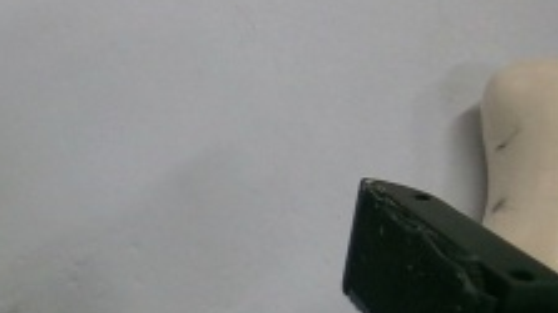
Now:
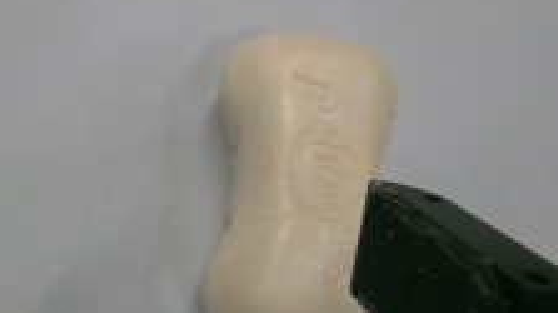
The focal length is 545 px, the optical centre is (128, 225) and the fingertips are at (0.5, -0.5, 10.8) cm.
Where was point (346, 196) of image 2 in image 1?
out of view
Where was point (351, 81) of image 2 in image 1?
out of view
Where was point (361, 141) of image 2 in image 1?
out of view
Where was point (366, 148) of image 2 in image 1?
out of view
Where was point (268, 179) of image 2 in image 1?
out of view
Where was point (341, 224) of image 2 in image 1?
out of view
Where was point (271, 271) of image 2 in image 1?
out of view
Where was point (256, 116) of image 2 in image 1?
[541, 116]
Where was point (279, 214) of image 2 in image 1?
out of view
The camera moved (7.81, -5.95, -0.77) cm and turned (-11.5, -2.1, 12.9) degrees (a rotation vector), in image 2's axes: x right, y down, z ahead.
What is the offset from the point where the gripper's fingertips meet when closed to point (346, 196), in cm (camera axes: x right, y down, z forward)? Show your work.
Same point in image 1: out of view, so can't triangulate
Depth ≈ 14.1 cm
Right of the camera = (x - centre x) · depth / focal length = (346 - 128) · 14.1 / 545 = 5.6 cm
Down from the camera = (y - centre y) · depth / focal length = (196 - 225) · 14.1 / 545 = -0.8 cm
Offset = (right, down, depth) - fingertips = (5.6, -0.8, 14.1) - (0.5, -0.5, 10.8) = (5.1, -0.3, 3.3) cm
Between the fingers? no
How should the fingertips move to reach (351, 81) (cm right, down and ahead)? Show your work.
Same point in image 1: out of view, so can't triangulate
Depth ≈ 14.8 cm
Right of the camera = (x - centre x) · depth / focal length = (351 - 128) · 14.8 / 545 = 6.1 cm
Down from the camera = (y - centre y) · depth / focal length = (81 - 225) · 14.8 / 545 = -3.9 cm
Offset = (right, down, depth) - fingertips = (6.1, -3.9, 14.8) - (0.5, -0.5, 10.8) = (5.6, -3.4, 4.0) cm
Between the fingers? no
